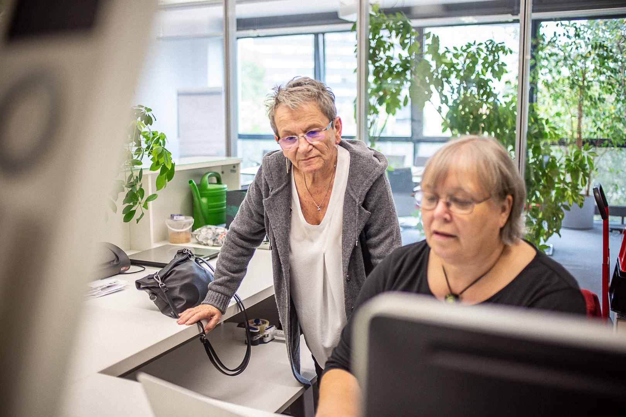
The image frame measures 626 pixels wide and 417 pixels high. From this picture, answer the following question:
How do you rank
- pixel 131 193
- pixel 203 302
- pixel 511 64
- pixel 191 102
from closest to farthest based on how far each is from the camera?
pixel 203 302 → pixel 131 193 → pixel 511 64 → pixel 191 102

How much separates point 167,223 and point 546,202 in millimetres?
2488

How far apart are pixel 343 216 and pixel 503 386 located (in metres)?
1.24

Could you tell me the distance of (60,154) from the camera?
275 millimetres

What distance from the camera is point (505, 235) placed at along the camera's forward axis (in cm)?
102

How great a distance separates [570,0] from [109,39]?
12.2ft

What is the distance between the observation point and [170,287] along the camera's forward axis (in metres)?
1.62

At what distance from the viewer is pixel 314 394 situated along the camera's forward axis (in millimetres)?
1965

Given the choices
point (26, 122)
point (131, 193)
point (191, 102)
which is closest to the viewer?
point (26, 122)

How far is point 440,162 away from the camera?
0.99 m

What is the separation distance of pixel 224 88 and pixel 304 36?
824 mm

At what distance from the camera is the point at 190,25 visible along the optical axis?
4367 mm

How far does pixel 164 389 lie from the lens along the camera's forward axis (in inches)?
28.1

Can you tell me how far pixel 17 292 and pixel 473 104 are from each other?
3535mm

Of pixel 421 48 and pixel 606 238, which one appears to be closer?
pixel 606 238

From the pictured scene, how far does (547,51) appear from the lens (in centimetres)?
334

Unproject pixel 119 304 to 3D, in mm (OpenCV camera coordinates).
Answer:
(-665, 328, 1729)

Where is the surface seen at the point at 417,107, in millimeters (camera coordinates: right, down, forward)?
(757, -735, 3650)

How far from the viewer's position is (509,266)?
1010 millimetres

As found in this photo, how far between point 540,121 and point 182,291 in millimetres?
2778

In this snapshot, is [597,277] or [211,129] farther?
[211,129]

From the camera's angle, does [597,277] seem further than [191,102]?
No

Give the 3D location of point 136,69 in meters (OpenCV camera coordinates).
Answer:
(-0.10, -0.08, 0.28)
